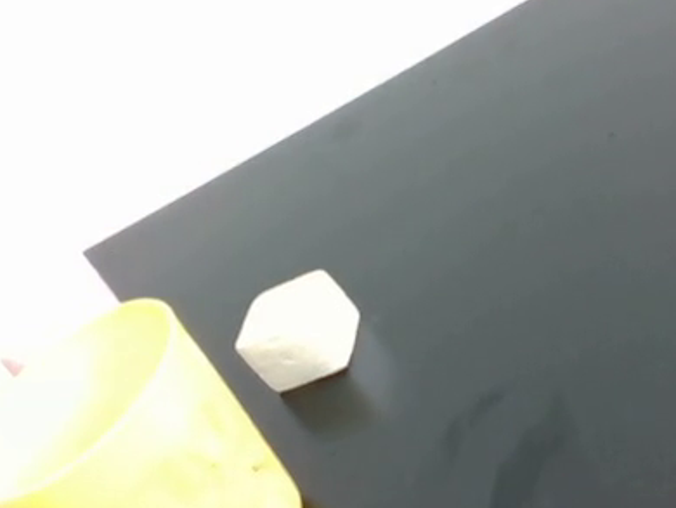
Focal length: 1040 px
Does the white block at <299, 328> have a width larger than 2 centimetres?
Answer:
Yes
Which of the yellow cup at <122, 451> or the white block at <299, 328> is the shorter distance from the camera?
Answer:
The yellow cup
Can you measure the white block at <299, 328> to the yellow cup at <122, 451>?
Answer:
9.5 centimetres
